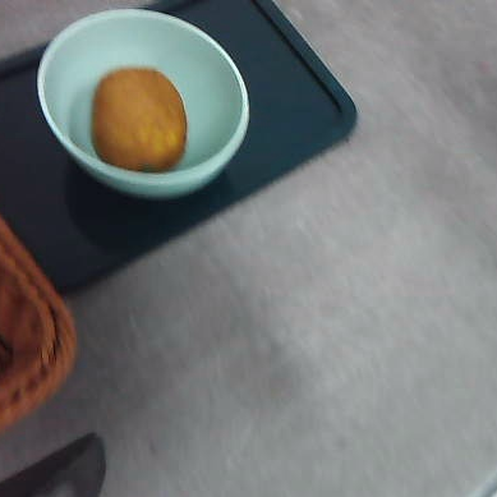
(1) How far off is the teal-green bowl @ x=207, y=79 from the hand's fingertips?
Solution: 33.5 cm
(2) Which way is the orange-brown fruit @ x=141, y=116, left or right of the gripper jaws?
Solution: left
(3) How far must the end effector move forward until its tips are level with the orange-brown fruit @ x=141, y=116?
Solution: 26.8 cm
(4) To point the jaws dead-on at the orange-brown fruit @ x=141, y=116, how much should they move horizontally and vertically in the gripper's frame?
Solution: left: 11.1 cm; up: 5.5 cm
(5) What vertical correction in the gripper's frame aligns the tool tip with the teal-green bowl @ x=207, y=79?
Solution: up: 7.7 cm
